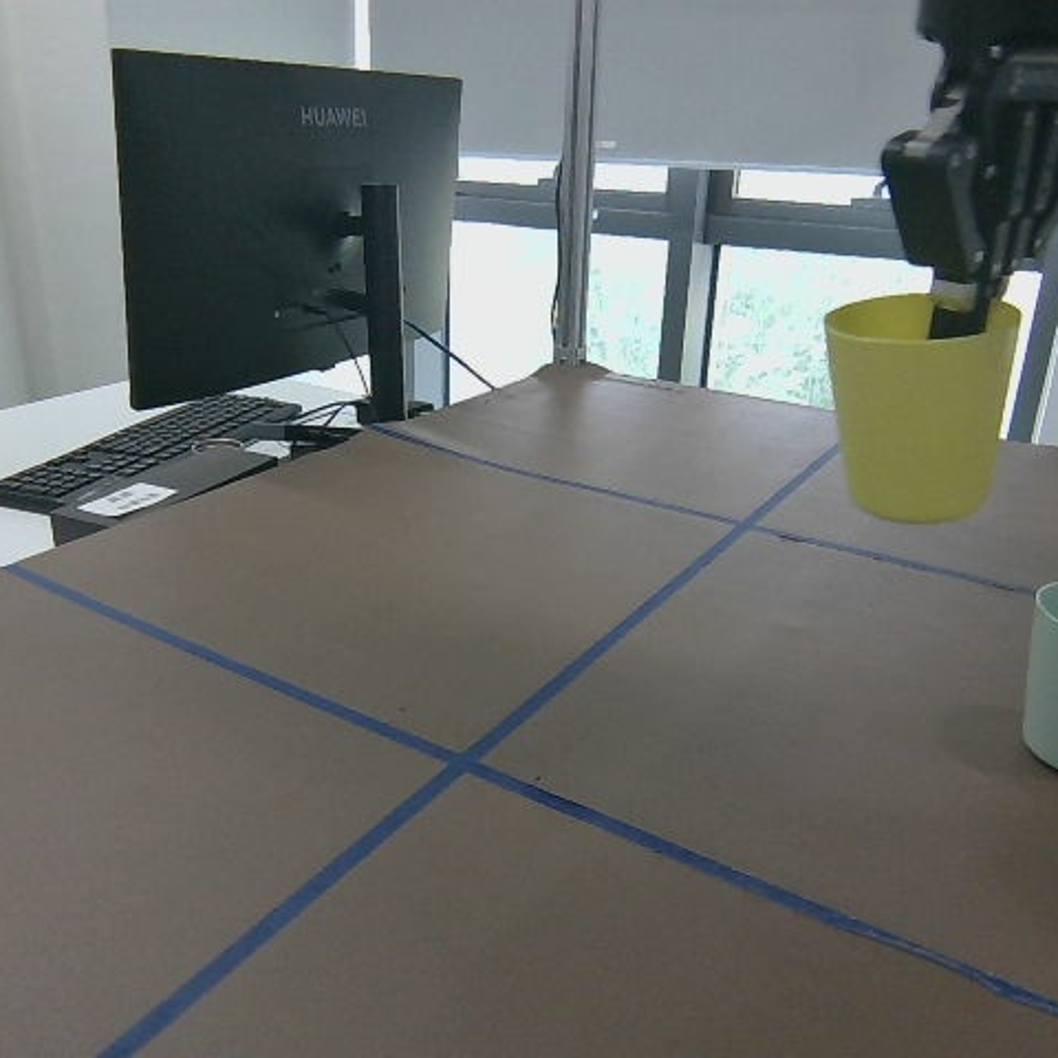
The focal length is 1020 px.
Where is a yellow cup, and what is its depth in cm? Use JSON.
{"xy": [922, 397], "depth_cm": 43.8}
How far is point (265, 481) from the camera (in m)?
0.896
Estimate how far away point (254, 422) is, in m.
1.338
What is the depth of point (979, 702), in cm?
59.3
